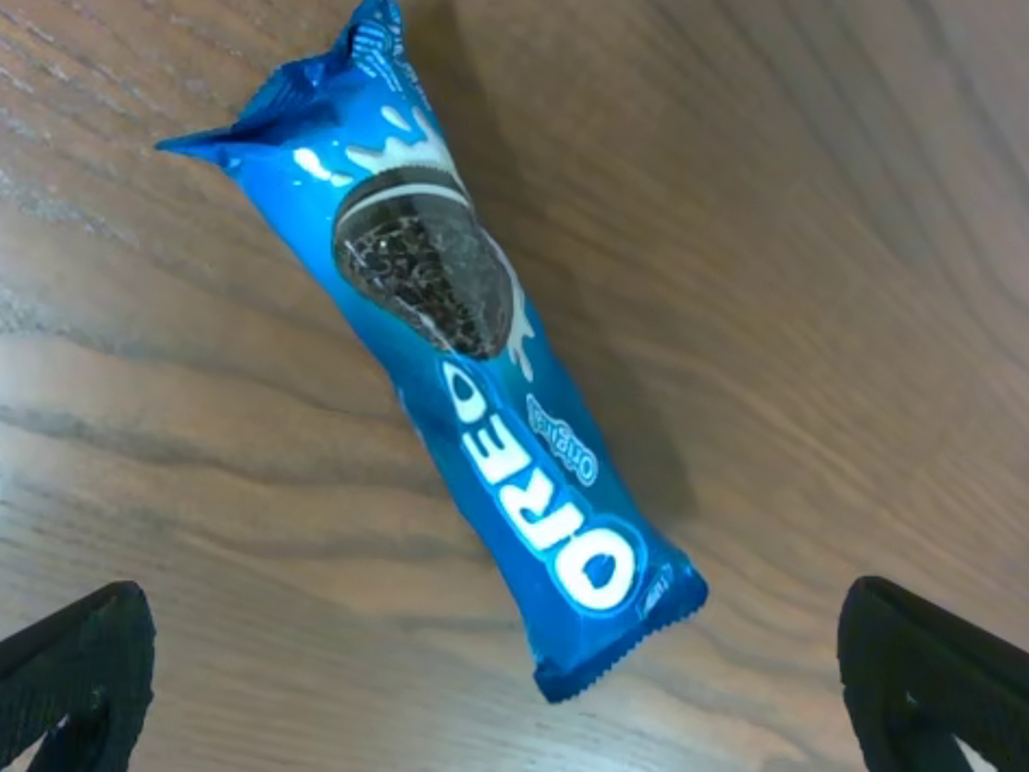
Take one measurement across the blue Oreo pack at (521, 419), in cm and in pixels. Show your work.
Real size ~ 17.7 cm
Edge pixels: (277, 73), (665, 624)
Size in pixels = sqrt((665 - 277)**2 + (624 - 73)**2) = 674 px
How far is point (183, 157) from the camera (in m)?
0.165
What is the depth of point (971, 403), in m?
0.279
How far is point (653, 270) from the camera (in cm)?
21.5
